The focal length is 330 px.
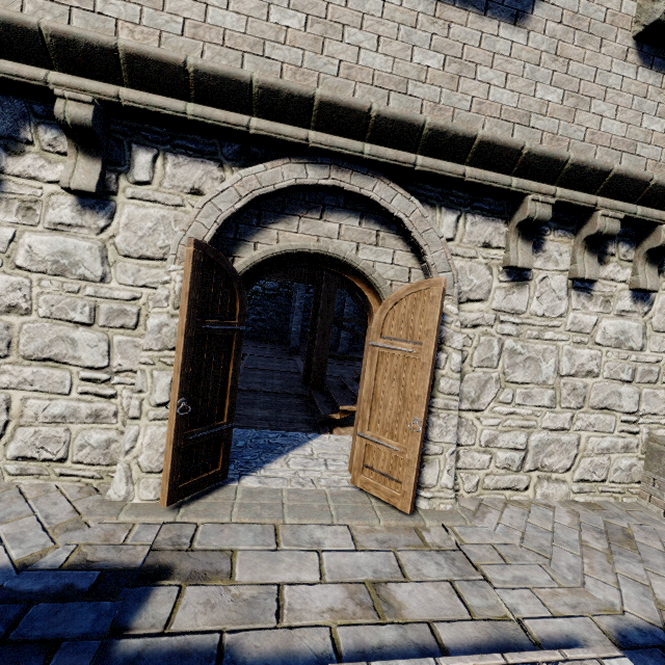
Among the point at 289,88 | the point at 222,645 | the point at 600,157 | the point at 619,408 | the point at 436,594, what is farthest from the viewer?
the point at 619,408

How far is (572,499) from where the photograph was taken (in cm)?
478

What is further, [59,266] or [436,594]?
[59,266]

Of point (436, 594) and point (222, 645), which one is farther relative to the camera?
point (436, 594)

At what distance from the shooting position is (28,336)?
3443 mm

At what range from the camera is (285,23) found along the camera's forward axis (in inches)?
129

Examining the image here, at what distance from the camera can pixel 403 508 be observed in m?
3.74

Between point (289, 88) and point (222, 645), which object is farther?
point (289, 88)

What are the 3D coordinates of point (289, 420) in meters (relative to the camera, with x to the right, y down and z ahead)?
(-0.87, 1.77, 6.70)

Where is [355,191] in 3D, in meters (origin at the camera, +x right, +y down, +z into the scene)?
(0.27, -1.60, 3.77)

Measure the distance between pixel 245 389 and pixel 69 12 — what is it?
7035mm

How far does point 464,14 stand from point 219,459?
5612 millimetres

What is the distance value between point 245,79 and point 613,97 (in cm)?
428

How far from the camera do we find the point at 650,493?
4.83 m

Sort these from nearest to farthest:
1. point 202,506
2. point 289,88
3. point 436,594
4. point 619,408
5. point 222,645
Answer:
point 222,645, point 436,594, point 289,88, point 202,506, point 619,408

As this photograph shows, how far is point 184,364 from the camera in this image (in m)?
3.22

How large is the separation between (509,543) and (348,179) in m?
4.35

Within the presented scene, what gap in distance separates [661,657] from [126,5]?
696cm

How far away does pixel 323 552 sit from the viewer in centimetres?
312

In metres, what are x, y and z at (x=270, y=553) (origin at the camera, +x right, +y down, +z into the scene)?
(-0.56, 2.01, 3.03)

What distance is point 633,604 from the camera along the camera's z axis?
2.94 metres

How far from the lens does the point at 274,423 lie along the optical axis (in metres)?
6.41

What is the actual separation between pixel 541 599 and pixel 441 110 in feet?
15.8
